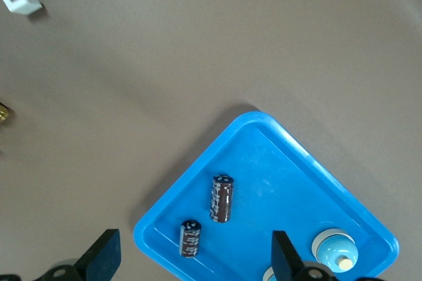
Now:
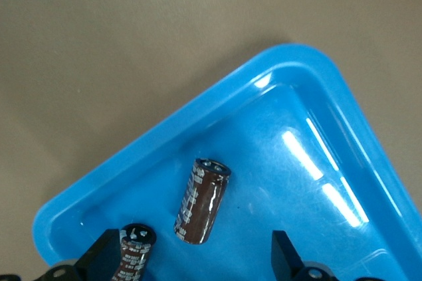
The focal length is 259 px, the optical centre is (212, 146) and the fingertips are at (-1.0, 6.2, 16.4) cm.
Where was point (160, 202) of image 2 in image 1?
[198, 205]
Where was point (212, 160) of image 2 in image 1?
[222, 175]
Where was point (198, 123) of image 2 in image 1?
[211, 160]
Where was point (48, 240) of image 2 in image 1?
[144, 242]
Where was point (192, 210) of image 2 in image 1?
[218, 205]
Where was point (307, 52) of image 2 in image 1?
[257, 114]
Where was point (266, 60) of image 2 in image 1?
[238, 122]
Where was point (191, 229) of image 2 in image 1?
[220, 215]
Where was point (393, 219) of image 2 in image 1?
[326, 185]
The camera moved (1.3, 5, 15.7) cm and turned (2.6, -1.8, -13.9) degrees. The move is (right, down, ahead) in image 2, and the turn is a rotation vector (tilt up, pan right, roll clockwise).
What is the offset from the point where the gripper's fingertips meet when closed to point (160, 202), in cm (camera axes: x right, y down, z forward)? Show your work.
Same point in image 1: (198, 205)
Lens distortion: small
Without the rotation = (198, 205) rotated by (-2.6, 1.8, 13.9) degrees = (191, 213)
Shift in x = 191 - 160 = 31 px
Pixels from centre = 191 - 212 = -21 px
Depth = (focal length * move right - pixels from centre * move ahead) / shift = (259 * 1.3 - (-21) * 15.7) / 31 = (336.7 - (-329.7)) / 31 = 666.4 / 31 = 21.5 cm
Right of the camera = (x - centre x) * depth / focal length = (160 - 212) * 21.5 / 259 = -4.3 cm
Down from the camera = (y - centre y) * depth / focal length = (202 - 146) * 21.5 / 259 = 4.6 cm
Offset = (right, down, depth) - fingertips = (-4.3, 4.6, 21.5) - (-1.0, 6.2, 16.4) = (-3.3, -1.6, 5.1) cm
If I closed now, would that point be between the fingertips? no
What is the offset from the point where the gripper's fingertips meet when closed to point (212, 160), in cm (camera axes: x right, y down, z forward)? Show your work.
Same point in image 1: (222, 175)
Lens distortion: small
Without the rotation = (222, 175) rotated by (-2.6, 1.8, 13.9) degrees = (221, 189)
Shift in y = 189 - 160 = 29 px
Pixels from centre = 189 - 146 = 43 px
Depth = (focal length * move down - pixels from centre * move ahead) / shift = (259 * 5 - 43 * 15.7) / 29 = (1295 - 675.1) / 29 = 619.9 / 29 = 21.4 cm
Right of the camera = (x - centre x) * depth / focal length = (212 - 212) * 21.4 / 259 = 0.0 cm
Down from the camera = (y - centre y) * depth / focal length = (160 - 146) * 21.4 / 259 = 1.2 cm
Offset = (right, down, depth) - fingertips = (0.0, 1.2, 21.4) - (-1.0, 6.2, 16.4) = (1.0, -5.0, 5.0) cm
If I closed now, would that point be between the fingertips? no
